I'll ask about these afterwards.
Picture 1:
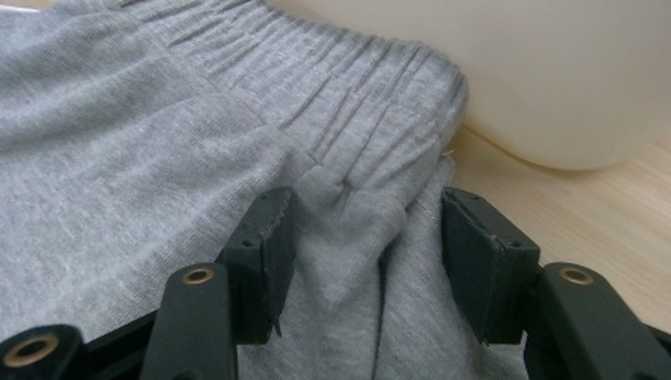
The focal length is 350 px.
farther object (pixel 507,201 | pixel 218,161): pixel 507,201
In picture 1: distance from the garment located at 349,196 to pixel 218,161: 4cm
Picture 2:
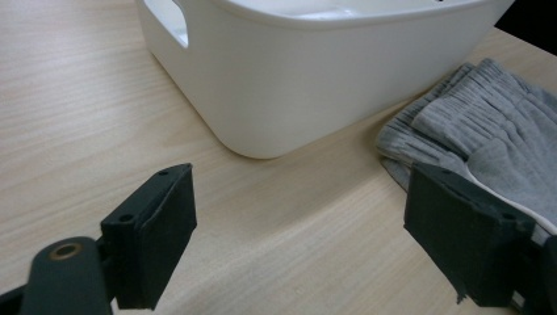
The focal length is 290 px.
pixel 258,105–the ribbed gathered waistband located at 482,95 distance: 18cm
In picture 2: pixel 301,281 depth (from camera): 14cm
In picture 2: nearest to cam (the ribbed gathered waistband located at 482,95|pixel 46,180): pixel 46,180
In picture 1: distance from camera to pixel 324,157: 10cm
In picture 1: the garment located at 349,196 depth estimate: 9cm
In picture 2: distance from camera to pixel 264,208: 16cm
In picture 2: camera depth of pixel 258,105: 14cm
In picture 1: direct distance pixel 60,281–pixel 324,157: 8cm
